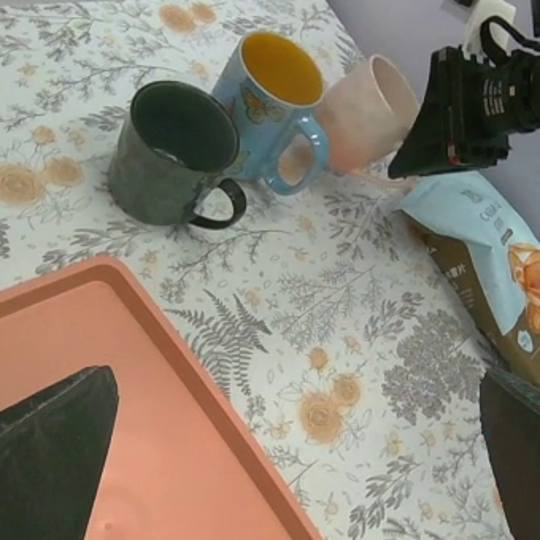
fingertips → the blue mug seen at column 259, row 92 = 42 centimeters.
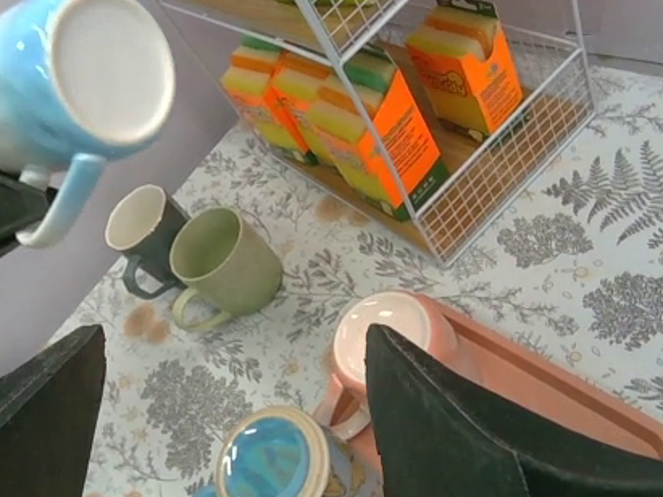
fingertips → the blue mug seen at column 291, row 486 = 27 centimeters.
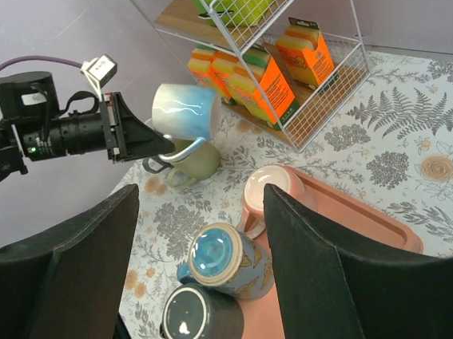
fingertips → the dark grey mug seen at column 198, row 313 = 32 centimeters.
